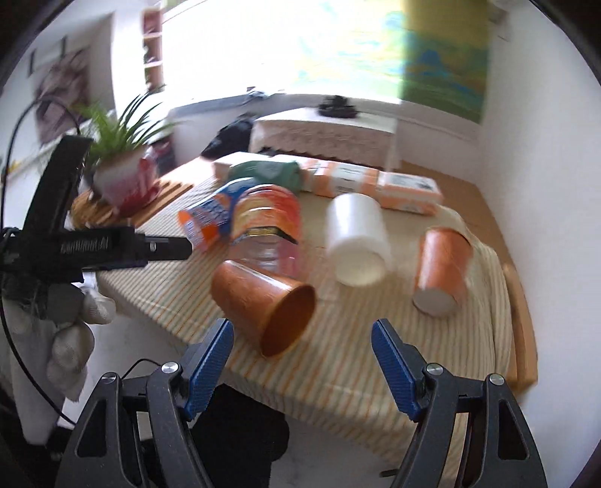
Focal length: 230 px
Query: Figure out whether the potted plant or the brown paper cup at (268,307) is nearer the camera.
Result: the brown paper cup
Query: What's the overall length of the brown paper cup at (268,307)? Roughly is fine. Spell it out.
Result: ninety-three millimetres
